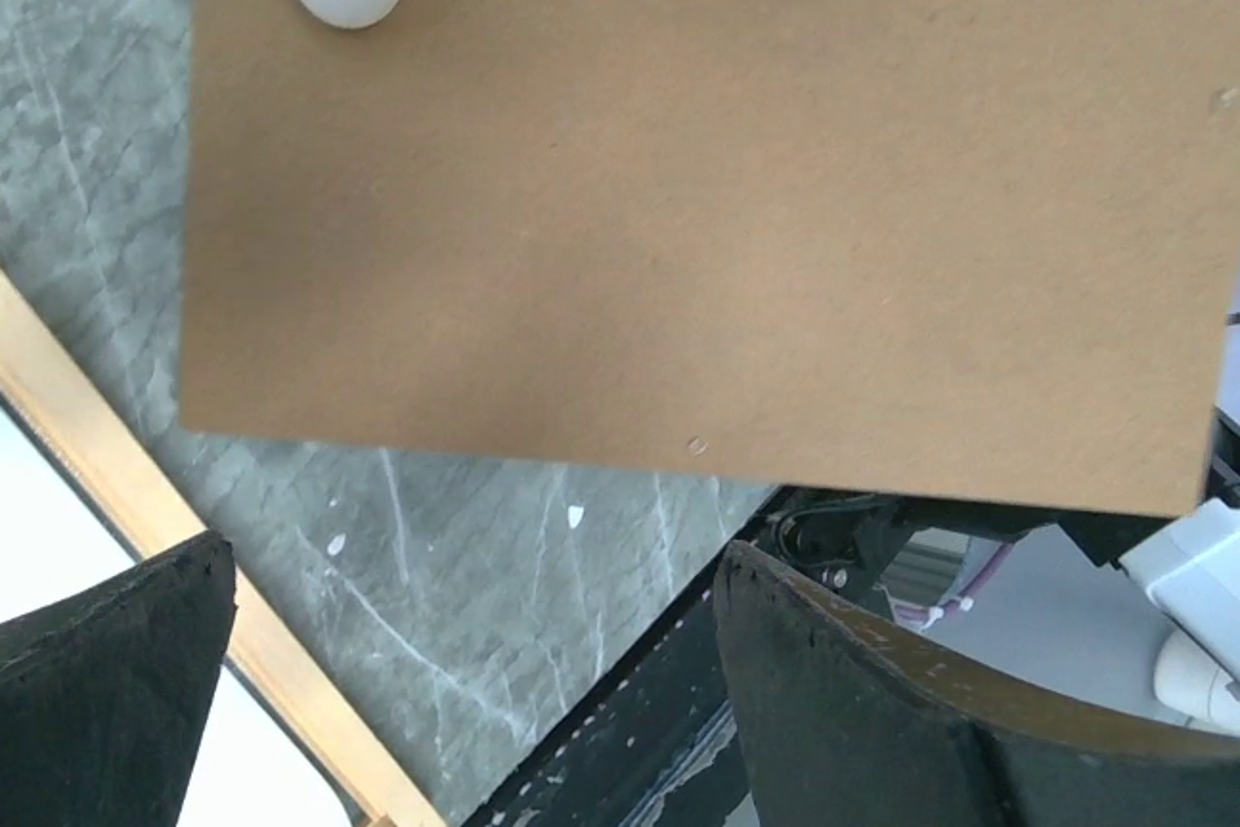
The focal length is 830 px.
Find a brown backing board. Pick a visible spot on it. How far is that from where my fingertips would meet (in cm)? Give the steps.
Where the fingertips would meet: at (472, 552), depth ≈ 14.9 cm
Brown backing board: at (804, 238), depth ≈ 22.8 cm
Ahead = object depth - fingertip depth = 22.8 - 14.9 = 7.9 cm
Right of the fingertips ≈ 8.9 cm
Down from the fingertips ≈ -7.8 cm
Distance = √(ahead² + right² + down²) = √(7.9² + 8.9² + (-7.8)²) = 14.2 cm
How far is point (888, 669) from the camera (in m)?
0.09
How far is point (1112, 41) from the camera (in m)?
0.21
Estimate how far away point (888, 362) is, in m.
0.23
